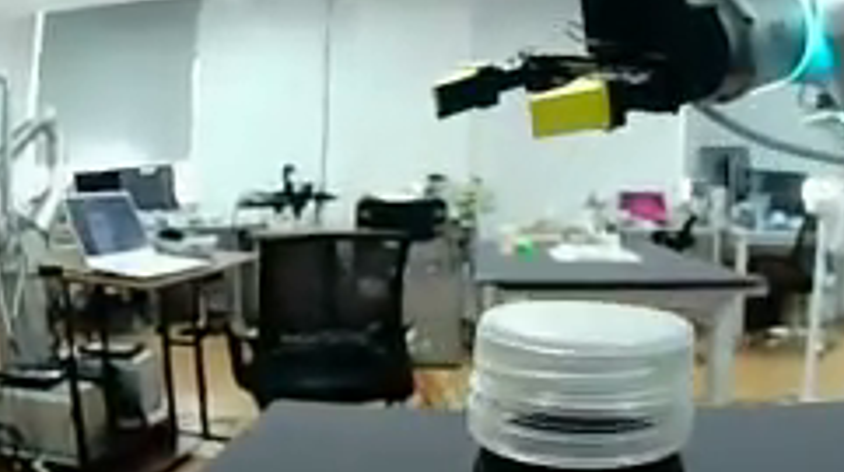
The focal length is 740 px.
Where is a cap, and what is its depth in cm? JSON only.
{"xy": [579, 379], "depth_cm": 11.7}
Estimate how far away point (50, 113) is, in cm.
252.8
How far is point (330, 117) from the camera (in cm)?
422.4
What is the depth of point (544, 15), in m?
4.25
